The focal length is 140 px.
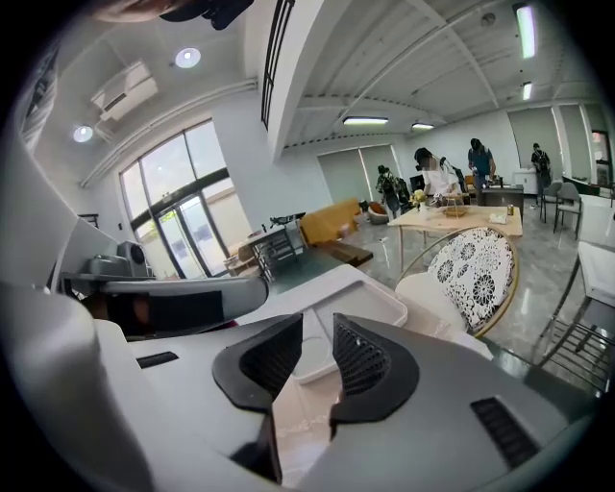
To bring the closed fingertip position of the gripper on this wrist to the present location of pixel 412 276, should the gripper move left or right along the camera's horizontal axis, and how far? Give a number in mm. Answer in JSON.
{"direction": "right", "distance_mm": 504}

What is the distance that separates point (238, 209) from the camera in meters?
3.472

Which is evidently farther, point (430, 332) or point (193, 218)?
point (193, 218)

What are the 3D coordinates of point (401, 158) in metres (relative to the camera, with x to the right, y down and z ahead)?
(3.163, -3.099, 4.247)

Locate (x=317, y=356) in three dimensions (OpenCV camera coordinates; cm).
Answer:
(1.2, 25.0, 28.0)

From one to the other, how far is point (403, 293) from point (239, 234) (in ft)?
12.545

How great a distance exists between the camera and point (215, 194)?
3.220m

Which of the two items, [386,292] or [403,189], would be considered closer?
[386,292]

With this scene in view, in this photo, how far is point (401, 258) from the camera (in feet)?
5.546

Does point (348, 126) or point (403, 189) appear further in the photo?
point (403, 189)

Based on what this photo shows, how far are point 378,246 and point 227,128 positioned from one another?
4.522 metres

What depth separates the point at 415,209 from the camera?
1.736 metres

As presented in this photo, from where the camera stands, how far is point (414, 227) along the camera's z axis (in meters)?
1.350

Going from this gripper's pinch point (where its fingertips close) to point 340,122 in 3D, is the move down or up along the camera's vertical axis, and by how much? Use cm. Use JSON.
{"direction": "up", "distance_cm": 264.9}

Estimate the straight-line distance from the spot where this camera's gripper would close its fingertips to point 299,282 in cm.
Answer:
196.0

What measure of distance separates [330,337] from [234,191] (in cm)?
399.9

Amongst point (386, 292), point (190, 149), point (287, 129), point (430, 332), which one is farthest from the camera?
point (190, 149)

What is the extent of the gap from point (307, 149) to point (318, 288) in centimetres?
402.4

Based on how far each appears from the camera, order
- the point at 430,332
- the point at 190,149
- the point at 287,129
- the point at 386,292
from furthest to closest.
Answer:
the point at 190,149
the point at 287,129
the point at 386,292
the point at 430,332

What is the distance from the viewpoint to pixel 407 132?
3.847 metres

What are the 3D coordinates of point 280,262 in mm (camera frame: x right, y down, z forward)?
(-643, 358, 2848)

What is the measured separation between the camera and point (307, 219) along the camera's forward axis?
370.5 centimetres

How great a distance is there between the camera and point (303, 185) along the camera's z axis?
3.668 m

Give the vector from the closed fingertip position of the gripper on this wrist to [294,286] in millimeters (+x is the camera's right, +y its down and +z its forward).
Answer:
(-239, 529, 1853)

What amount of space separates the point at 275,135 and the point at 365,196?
130.78 inches

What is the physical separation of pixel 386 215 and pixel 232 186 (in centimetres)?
433.1

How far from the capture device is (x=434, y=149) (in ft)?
10.466
